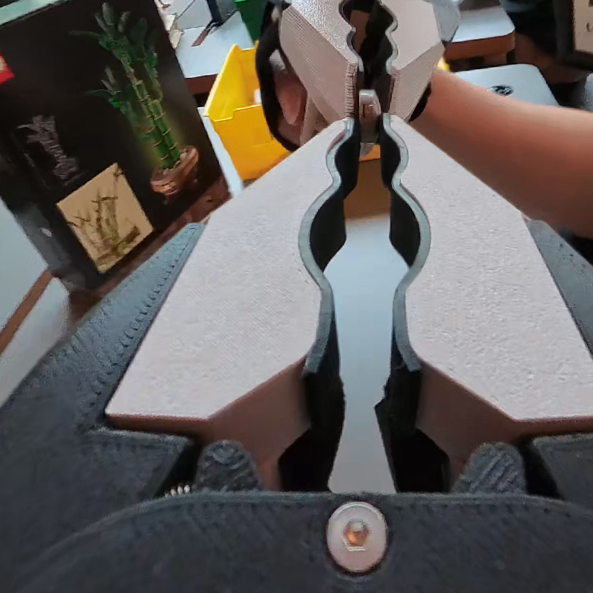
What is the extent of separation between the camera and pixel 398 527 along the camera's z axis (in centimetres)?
5.7

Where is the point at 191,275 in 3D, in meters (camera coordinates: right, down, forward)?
(-0.016, -0.005, 0.090)

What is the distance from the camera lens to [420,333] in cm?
7.7

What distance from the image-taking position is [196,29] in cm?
105.1

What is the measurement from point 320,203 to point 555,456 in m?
0.058

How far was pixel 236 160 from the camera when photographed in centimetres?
62.2

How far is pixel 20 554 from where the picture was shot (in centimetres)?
6.5

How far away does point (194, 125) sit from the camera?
56.3 cm

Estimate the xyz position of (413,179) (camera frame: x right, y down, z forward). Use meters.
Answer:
(0.024, -0.024, 0.102)

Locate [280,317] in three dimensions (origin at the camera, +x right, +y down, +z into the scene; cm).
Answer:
(-0.2, 0.2, 8.2)

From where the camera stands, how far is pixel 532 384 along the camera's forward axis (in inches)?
2.71

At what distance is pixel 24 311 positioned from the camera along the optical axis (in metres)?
0.578

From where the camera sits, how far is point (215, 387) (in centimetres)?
7.5
